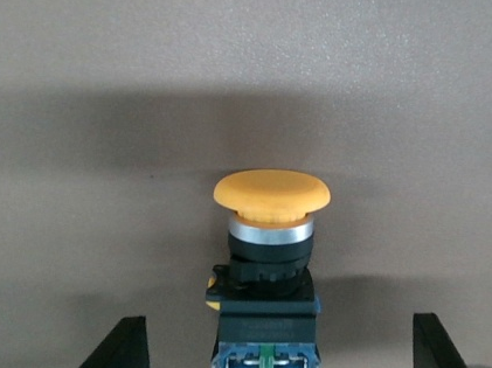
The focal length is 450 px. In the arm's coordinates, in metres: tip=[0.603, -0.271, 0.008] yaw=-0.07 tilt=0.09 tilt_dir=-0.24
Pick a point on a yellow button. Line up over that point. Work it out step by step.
Yellow button: pixel (269, 279)
Where the gripper would land: (280, 322)
Gap right in the picture ≈ -0.003 m
Gap up in the picture ≈ 0.019 m
Picture right, in the arm's axes = (cos(yaw), sin(yaw)) = (cos(-0.07), sin(-0.07)) = (0.998, -0.070)
Picture up, in the arm's axes = (-sin(yaw), cos(yaw)) = (0.070, 0.998)
Move = gap right · picture right + gap up · picture up = -0.003 · (0.998, -0.070) + 0.019 · (0.070, 0.998) = (-0.002, 0.019) m
Goal = tip + move = (0.603, -0.271) + (-0.002, 0.019) = (0.601, -0.252) m
Length of the move = √((-0.002)² + 0.019²) = 0.019 m
Lined up before the move (within 0.02 m)? 0.019 < 0.02, so yes
